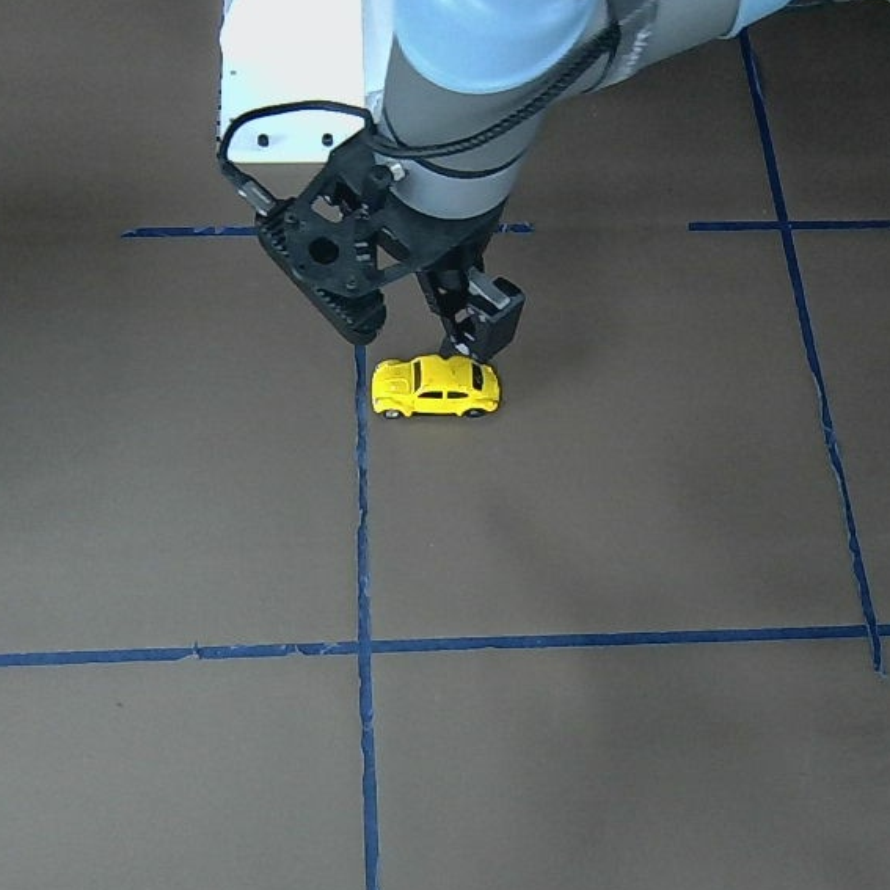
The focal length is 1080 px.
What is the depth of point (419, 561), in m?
0.863
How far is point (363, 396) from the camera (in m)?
0.919
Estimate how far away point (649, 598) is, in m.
0.857
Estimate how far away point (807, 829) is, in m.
0.792
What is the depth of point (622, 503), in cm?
89.1
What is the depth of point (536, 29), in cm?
41.4
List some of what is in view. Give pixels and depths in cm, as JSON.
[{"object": "yellow beetle toy car", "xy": [418, 385], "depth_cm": 89.7}]
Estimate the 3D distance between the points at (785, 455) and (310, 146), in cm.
52.0
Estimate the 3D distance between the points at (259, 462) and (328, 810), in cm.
28.8
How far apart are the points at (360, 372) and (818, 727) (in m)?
0.466
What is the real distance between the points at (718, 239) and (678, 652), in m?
0.406
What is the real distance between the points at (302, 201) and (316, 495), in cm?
36.6
